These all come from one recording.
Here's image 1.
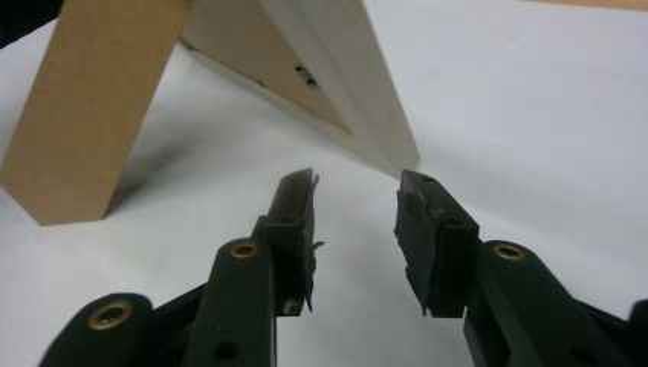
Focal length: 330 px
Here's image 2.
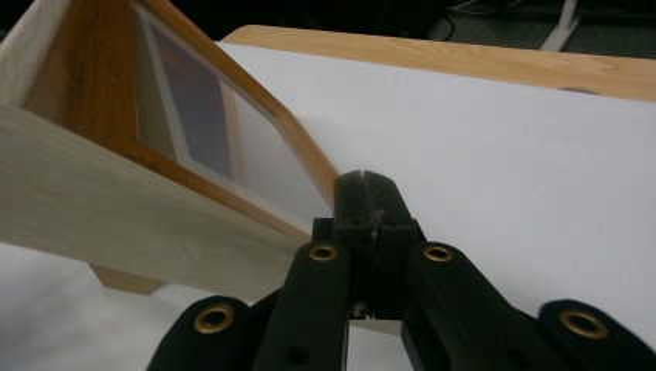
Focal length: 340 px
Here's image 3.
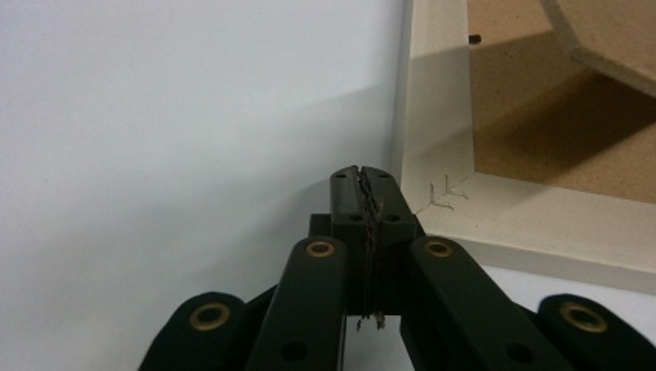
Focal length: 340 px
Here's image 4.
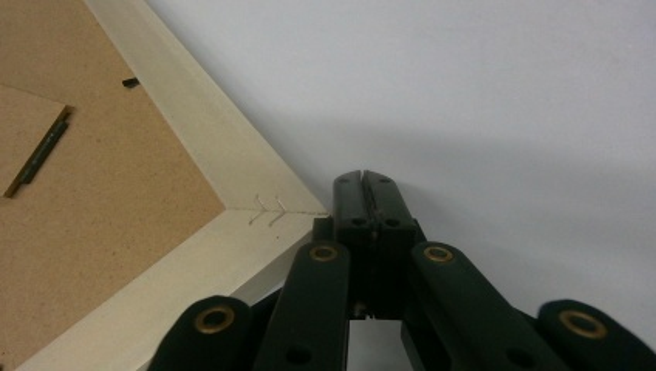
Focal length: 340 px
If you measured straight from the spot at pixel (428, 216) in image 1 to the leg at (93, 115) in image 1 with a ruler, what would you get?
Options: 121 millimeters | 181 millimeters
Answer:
181 millimeters
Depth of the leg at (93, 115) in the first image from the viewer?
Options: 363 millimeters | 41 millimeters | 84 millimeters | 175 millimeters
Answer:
175 millimeters
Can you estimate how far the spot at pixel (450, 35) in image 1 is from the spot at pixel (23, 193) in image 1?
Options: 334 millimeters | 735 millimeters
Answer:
334 millimeters
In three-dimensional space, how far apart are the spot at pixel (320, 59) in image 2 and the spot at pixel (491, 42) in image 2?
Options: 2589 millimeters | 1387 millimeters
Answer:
1387 millimeters
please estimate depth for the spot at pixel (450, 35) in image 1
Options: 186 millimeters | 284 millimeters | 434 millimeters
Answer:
284 millimeters
